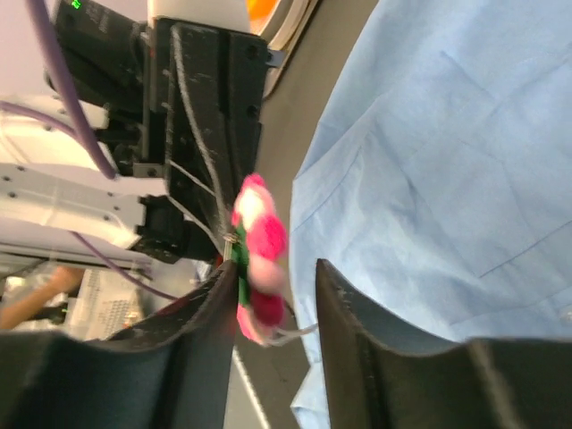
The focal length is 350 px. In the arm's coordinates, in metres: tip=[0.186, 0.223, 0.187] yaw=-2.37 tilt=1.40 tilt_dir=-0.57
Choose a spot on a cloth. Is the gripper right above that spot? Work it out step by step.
Cloth: at (432, 191)
Going straight down, the gripper lands at: (466, 303)
Error right in the picture ≈ -0.012 m
Error up in the picture ≈ 0.091 m
Picture right, in the arm's axes = (cos(yaw), sin(yaw)) = (cos(-2.37), sin(-2.37)) = (-0.717, -0.697)
Picture up, in the arm's axes = (-sin(yaw), cos(yaw)) = (0.697, -0.717)
Move = error right × picture right + error up × picture up = -0.012 × (-0.717, -0.697) + 0.091 × (0.697, -0.717) = (0.072, -0.057) m
Target = tip + move = (0.186, 0.223) + (0.072, -0.057) = (0.258, 0.166) m
Length of the move = √(0.072² + (-0.057)²) = 0.092 m
Lined up (within 0.02 m)? 0.092 ≥ 0.02, so no
